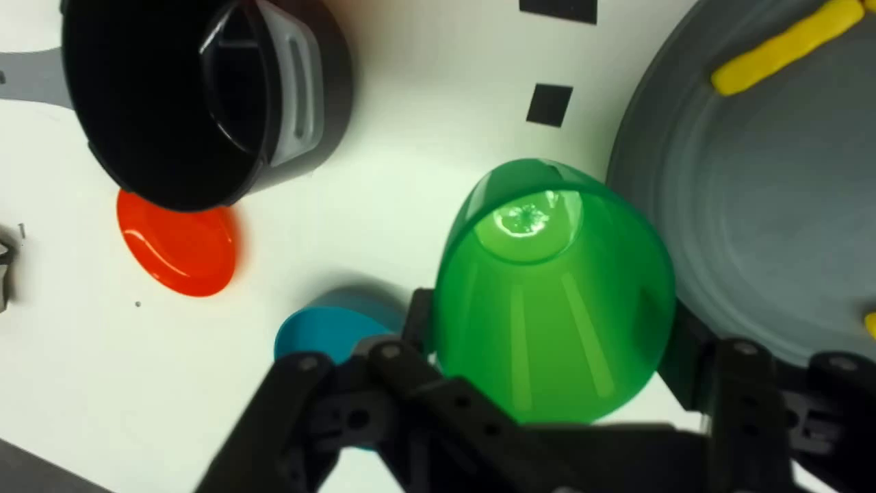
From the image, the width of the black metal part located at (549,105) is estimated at 18 millimetres.
